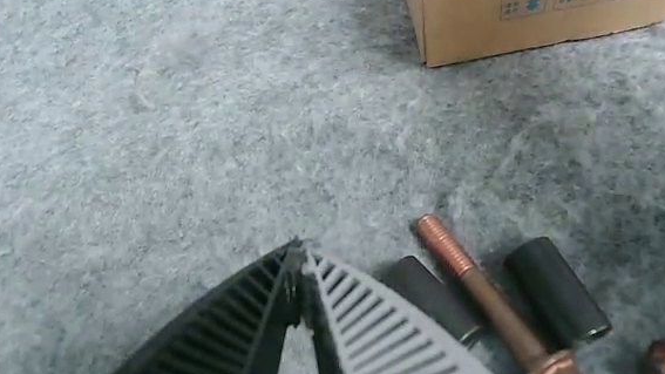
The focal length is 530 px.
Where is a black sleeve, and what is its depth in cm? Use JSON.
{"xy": [432, 297], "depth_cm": 17.2}
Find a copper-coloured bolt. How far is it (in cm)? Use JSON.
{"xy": [492, 310], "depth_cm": 17.1}
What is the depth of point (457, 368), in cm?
8.5
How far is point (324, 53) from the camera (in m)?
0.27
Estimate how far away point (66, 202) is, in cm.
24.5
